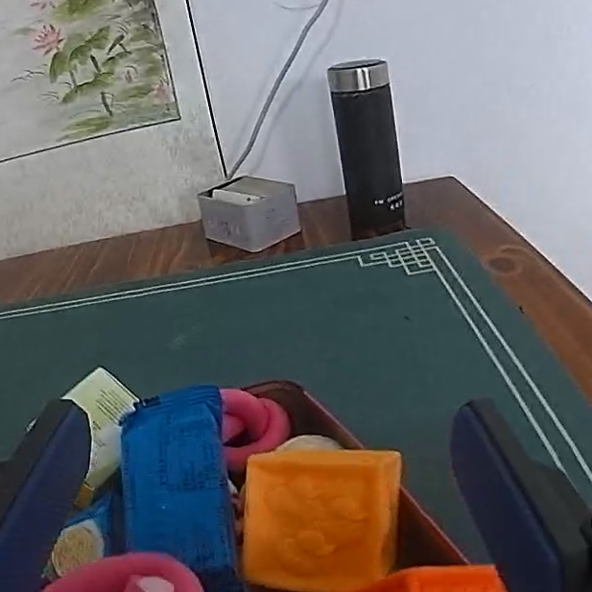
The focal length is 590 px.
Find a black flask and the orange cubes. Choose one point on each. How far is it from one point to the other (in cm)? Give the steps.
Black flask: pixel (366, 153), depth ≈ 65.4 cm
Orange cubes: pixel (320, 518), depth ≈ 20.4 cm
Gap across the image ≈ 22.8 cm
Depth gap = 65.4 − 20.4 = 45.0 cm
Total distance = √(gap across the image² + depth gap²) = √(22.8² + 45.0²) = 50.4 cm
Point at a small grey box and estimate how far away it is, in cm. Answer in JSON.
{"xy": [248, 216], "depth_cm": 67.0}
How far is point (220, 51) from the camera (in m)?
0.748
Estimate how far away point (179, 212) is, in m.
0.830
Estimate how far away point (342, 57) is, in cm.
75.8
